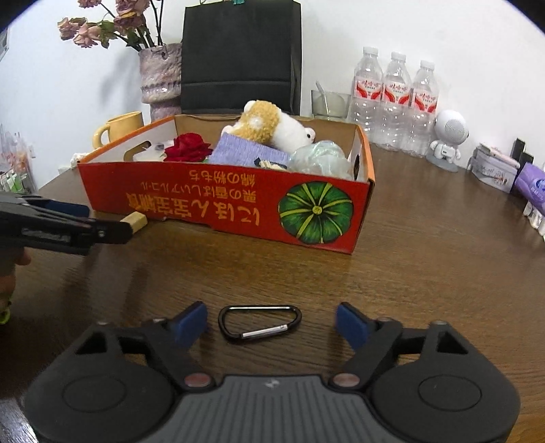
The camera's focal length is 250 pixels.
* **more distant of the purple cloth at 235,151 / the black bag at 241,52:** black bag
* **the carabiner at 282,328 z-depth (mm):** 157
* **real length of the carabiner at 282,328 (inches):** 2
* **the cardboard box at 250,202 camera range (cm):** 21
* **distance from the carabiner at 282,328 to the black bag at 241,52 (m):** 0.50
